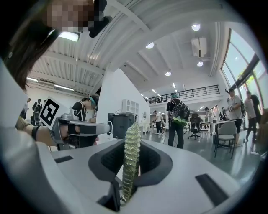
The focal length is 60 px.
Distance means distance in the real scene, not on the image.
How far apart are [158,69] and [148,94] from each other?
120.27 inches

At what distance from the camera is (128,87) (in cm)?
335.8

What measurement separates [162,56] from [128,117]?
5.632 meters

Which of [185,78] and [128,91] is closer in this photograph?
[128,91]

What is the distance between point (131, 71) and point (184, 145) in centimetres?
626.4

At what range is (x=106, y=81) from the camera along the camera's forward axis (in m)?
1.648

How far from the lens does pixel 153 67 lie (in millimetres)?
5037

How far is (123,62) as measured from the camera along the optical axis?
4.701ft

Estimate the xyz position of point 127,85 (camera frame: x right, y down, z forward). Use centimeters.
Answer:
(-26.3, -125.9, 334.6)

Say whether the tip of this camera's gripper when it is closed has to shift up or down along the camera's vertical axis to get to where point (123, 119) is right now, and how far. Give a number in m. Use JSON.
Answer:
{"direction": "down", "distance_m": 0.223}

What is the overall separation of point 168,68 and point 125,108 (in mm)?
5790

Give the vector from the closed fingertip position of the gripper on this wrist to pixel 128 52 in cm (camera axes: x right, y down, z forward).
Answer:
(-8.1, -130.6, 103.0)

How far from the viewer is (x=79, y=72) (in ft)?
6.101

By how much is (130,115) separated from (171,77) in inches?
252.23

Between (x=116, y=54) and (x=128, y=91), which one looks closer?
(x=116, y=54)

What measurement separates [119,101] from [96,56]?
191.5 centimetres

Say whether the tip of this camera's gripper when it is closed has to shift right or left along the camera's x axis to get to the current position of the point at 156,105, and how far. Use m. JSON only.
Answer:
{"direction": "right", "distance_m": 2.426}

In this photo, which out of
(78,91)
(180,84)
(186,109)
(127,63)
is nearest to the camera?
(186,109)

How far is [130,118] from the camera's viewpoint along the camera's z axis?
1.486 m

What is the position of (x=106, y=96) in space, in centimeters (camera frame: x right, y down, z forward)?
(-73.4, -30.8, 165.3)

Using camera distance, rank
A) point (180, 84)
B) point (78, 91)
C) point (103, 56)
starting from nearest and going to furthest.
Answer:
point (103, 56) < point (78, 91) < point (180, 84)

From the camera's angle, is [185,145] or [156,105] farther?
[156,105]

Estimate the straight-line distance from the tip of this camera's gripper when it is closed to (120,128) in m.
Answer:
1.391

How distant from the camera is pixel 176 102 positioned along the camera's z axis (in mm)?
1333

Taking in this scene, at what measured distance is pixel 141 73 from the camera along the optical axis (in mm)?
5495

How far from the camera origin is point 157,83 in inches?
241.75

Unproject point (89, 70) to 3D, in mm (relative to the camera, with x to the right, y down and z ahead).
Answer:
(-1629, -1385, 1872)
